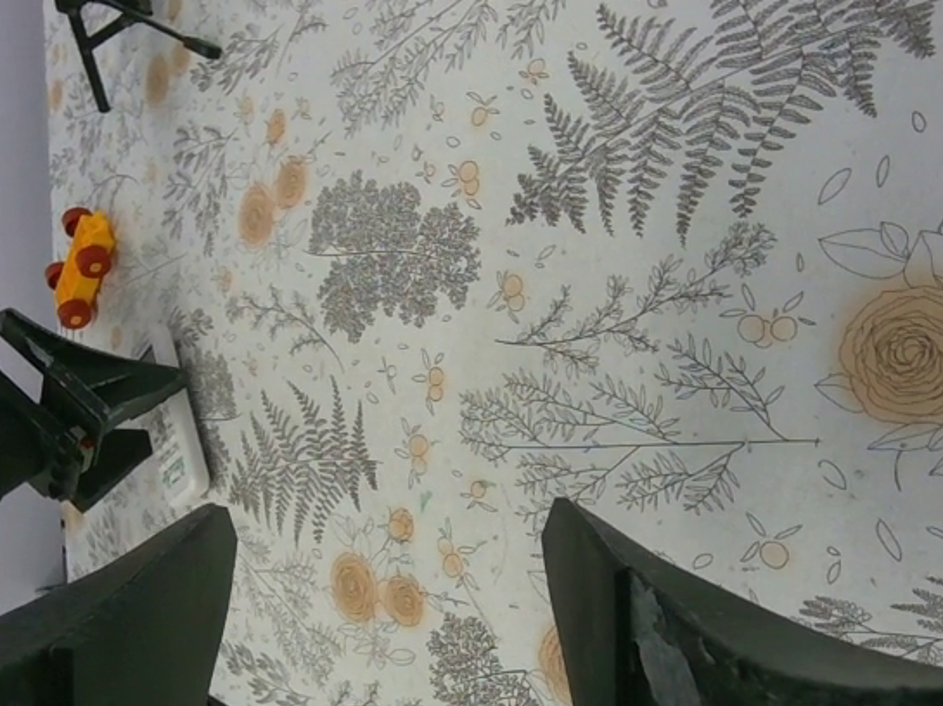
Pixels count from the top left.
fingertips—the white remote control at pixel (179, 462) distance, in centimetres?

about 44.5 cm

